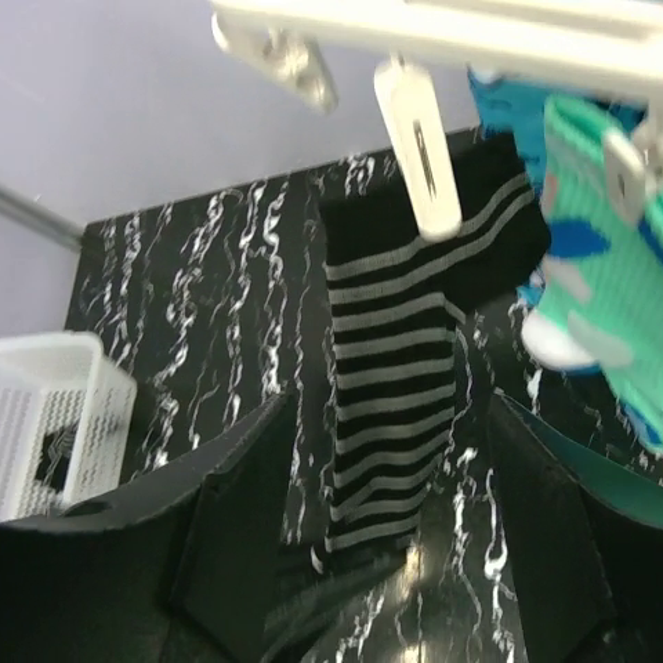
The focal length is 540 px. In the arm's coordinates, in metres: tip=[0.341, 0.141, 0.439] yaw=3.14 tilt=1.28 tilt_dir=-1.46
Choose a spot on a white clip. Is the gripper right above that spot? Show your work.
White clip: pixel (419, 138)
Going straight down, the gripper lands at: (557, 512)
Gap right in the picture ≈ 0.016 m, ignoring height (the point only appears left of the landing spot because of the viewpoint)
Gap up in the picture ≈ 0.077 m
Picture right, in the arm's axes = (cos(yaw), sin(yaw)) = (cos(3.14), sin(3.14)) = (-1.000, 0.002)
Picture up, in the arm's axes = (-sin(yaw), cos(yaw)) = (-0.002, -1.000)
Move = gap right × picture right + gap up × picture up = 0.016 × (-1.000, 0.002) + 0.077 × (-0.002, -1.000) = (-0.016, -0.077) m
Target = tip + move = (0.341, 0.141) + (-0.016, -0.077) = (0.325, 0.064) m
Length of the move = √((-0.016)² + (-0.077)²) = 0.079 m
Lined up (within 0.02 m)? 0.079 ≥ 0.02, so no
